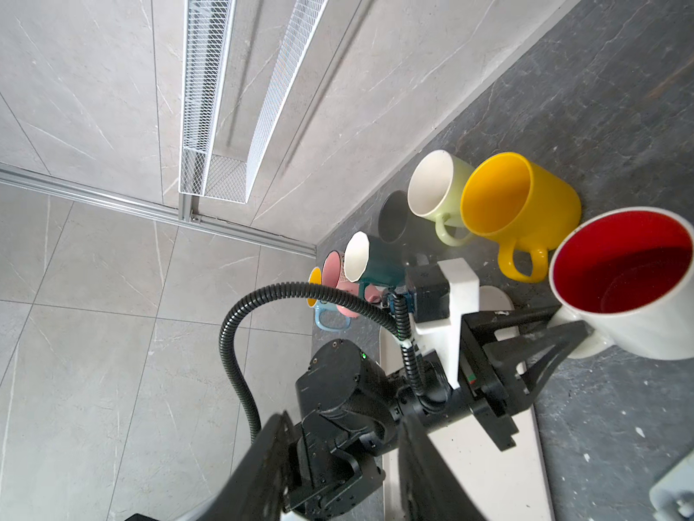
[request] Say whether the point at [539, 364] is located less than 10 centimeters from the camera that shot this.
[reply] No.
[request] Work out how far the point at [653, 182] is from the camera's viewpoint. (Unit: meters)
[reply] It's 0.273 meters away.
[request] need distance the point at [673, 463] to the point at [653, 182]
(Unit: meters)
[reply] Just about 0.219 meters.
